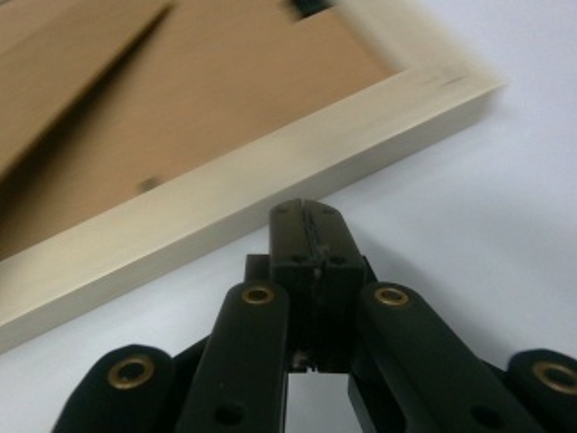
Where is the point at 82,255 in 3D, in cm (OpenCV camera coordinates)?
(-7.2, 1.4, 13.3)

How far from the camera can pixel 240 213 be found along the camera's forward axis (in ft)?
0.452

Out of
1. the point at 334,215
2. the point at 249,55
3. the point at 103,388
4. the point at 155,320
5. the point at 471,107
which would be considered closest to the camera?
the point at 103,388

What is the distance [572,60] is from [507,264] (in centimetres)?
9.4

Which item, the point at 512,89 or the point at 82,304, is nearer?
the point at 82,304

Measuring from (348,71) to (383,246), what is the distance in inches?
3.22

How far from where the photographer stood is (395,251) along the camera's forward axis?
13.2cm

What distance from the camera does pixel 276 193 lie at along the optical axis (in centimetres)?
14.0

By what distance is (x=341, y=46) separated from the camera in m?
0.179

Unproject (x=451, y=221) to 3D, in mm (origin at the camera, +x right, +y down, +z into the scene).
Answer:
(55, 2, 136)

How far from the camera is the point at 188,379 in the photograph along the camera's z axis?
0.198 feet

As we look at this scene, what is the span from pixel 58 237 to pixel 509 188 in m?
0.160

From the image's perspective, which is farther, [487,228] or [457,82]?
[457,82]

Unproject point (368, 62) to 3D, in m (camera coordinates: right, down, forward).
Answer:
(0.035, -0.067, 0.172)

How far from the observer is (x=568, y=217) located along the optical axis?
0.133m

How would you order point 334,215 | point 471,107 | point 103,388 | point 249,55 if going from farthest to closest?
point 249,55, point 471,107, point 334,215, point 103,388

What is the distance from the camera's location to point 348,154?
0.471ft

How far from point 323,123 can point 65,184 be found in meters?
0.109

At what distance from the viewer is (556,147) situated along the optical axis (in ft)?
0.474

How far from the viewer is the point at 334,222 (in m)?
0.093

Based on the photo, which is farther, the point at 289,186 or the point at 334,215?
the point at 289,186

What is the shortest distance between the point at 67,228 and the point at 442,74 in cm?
16.1

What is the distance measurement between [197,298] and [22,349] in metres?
0.063
